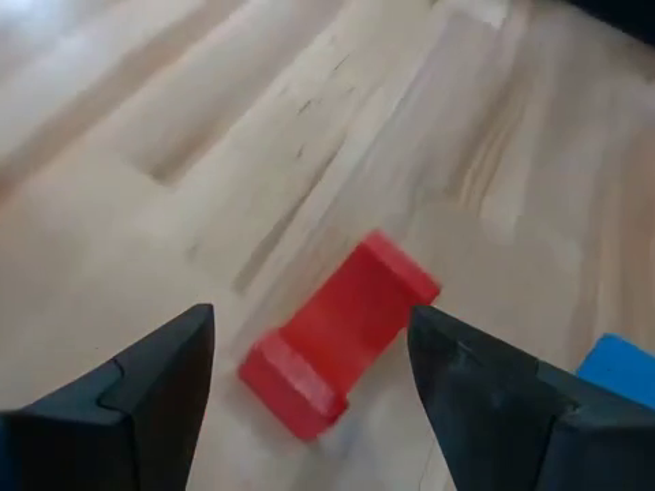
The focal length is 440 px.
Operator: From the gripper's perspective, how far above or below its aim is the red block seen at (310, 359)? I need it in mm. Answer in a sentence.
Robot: The TCP, moving up or down in the tool frame to center on the red block seen at (310, 359), needs to go 19 mm down.
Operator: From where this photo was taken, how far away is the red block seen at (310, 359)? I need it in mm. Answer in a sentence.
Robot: The red block seen at (310, 359) lies at roughly 129 mm from the camera.
